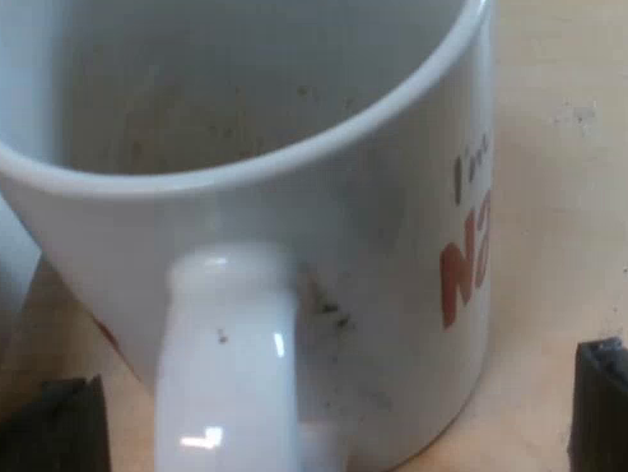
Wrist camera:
Q: Determine whether the spot at (23, 297) is located at a distance greater than 120 millimeters from the camera. (Y/N)
A: Y
Q: Please verify whether the lens is less than 400 millimeters from the spot at (516, 17). (Y/N)
A: Y
Q: Looking at this photo, what's the depth of the spot at (627, 216)?
A: 200 millimeters
